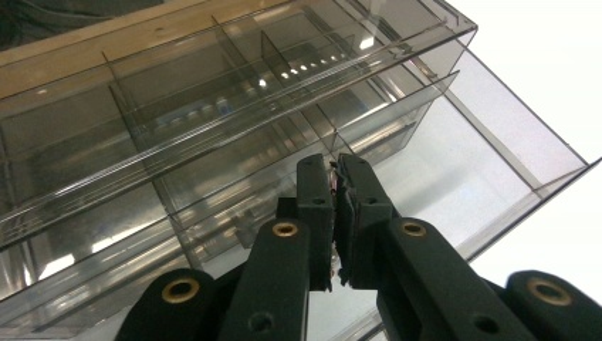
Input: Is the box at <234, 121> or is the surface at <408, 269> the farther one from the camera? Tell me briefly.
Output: Farther: the box at <234, 121>
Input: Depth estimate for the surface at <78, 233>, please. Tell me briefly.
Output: The depth is 18.8 centimeters.
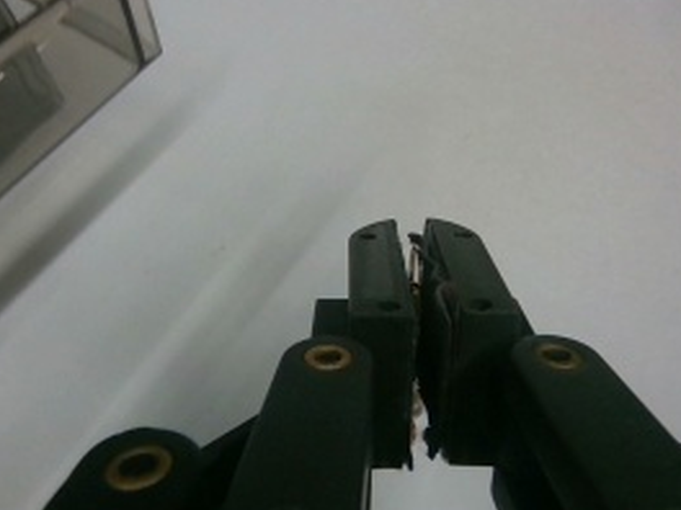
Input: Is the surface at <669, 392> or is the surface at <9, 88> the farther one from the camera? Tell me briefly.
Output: Farther: the surface at <669, 392>
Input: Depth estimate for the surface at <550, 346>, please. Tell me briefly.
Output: The depth is 7.5 centimeters.
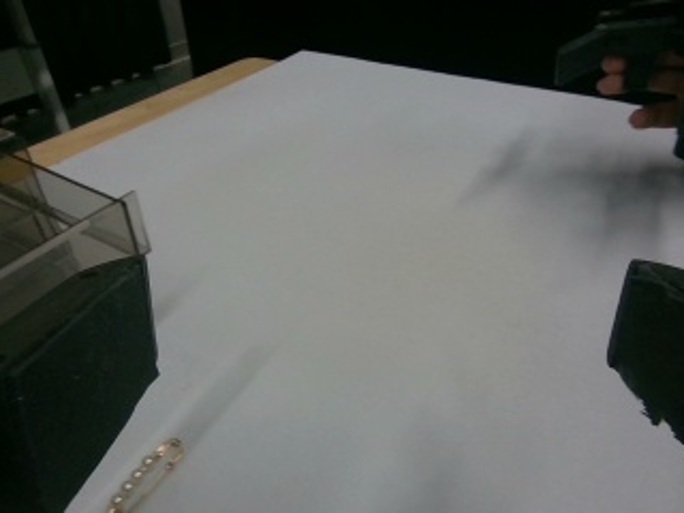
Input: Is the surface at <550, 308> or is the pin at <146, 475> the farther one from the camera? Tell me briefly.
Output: Farther: the surface at <550, 308>
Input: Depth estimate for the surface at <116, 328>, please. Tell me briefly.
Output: The depth is 7.5 centimeters.
